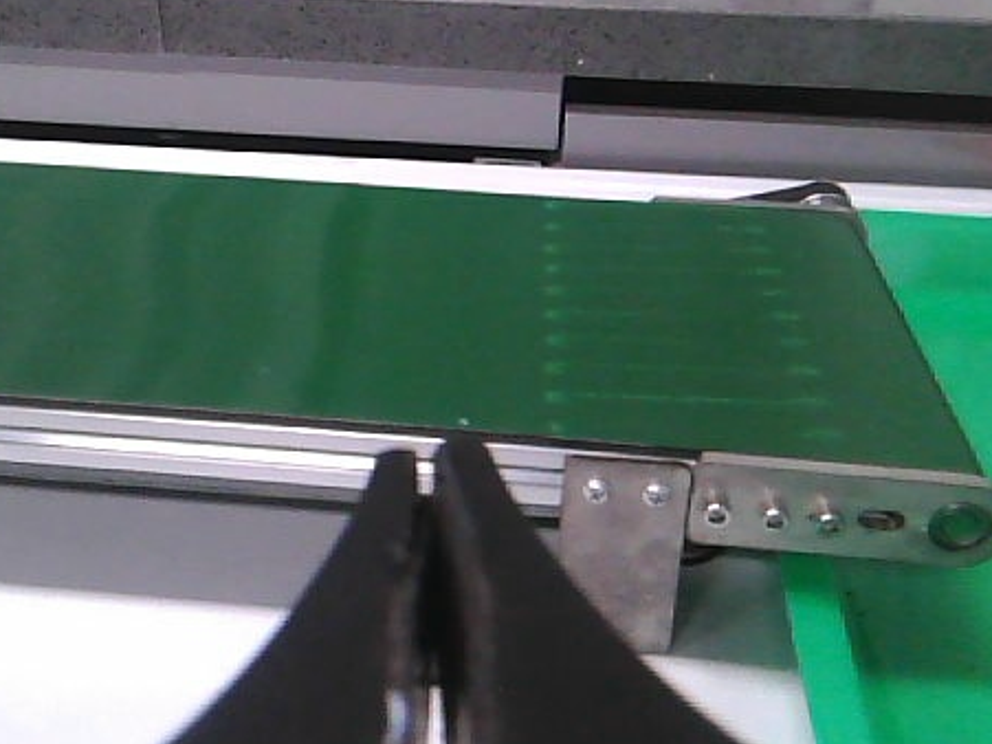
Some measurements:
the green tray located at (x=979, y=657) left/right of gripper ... right
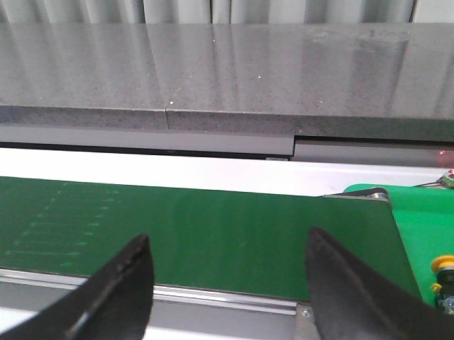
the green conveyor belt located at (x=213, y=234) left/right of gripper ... left
